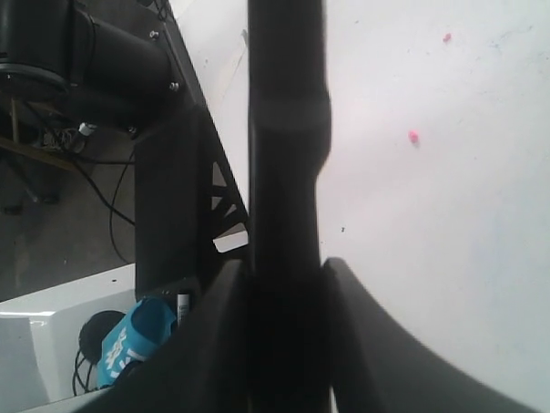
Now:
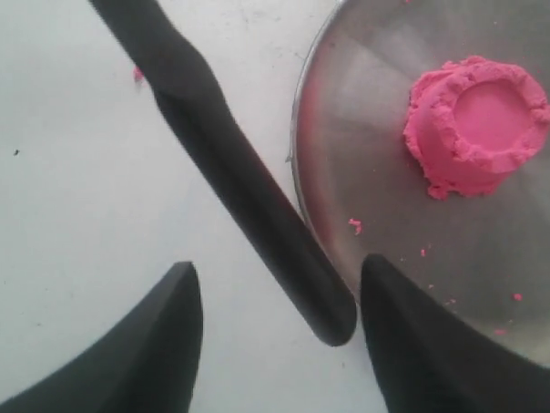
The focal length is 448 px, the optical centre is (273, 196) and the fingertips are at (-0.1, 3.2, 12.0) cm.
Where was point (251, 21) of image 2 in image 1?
[502, 44]
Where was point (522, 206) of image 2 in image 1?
out of view
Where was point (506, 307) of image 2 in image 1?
out of view
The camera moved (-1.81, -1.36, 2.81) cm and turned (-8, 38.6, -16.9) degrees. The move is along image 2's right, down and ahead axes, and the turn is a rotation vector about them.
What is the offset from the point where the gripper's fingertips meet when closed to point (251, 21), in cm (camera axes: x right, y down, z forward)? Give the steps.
Same point in image 1: (502, 44)
Lens distortion: small, but the shift is too small to rely on once the turn is undone
Depth ≈ 27.5 cm
Right of the camera = (x − centre x) × depth / focal length = (251 − 273) × 27.5 / 448 = -1.4 cm
Down from the camera = (y − centre y) × depth / focal length = (21 − 196) × 27.5 / 448 = -10.7 cm
Offset = (right, down, depth) − fingertips = (-1.4, -10.7, 27.5) − (-0.1, 3.2, 12.0) = (-1.3, -13.9, 15.5) cm
Between the fingers? no
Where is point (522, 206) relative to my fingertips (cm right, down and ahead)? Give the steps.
Same point in image 1: out of view, so can't triangulate
Depth ≈ 26.7 cm
Right of the camera = (x − centre x) × depth / focal length = (522 − 273) × 26.7 / 448 = 14.8 cm
Down from the camera = (y − centre y) × depth / focal length = (206 − 196) × 26.7 / 448 = 0.6 cm
Offset = (right, down, depth) − fingertips = (14.8, 0.6, 26.7) − (-0.1, 3.2, 12.0) = (14.9, -2.6, 14.7) cm
Between the fingers? no
